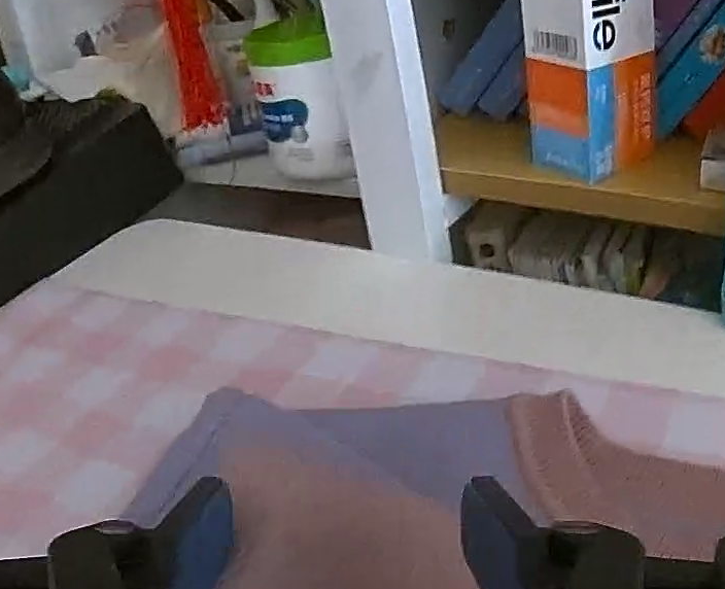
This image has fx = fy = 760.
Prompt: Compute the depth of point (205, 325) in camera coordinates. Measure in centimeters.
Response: 38.9cm, roughly.

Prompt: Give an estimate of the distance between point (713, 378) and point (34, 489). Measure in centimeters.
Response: approx 28.2cm

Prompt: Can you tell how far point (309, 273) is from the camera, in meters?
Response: 0.419m.

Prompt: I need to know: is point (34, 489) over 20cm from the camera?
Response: Yes

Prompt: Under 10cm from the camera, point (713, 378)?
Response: No

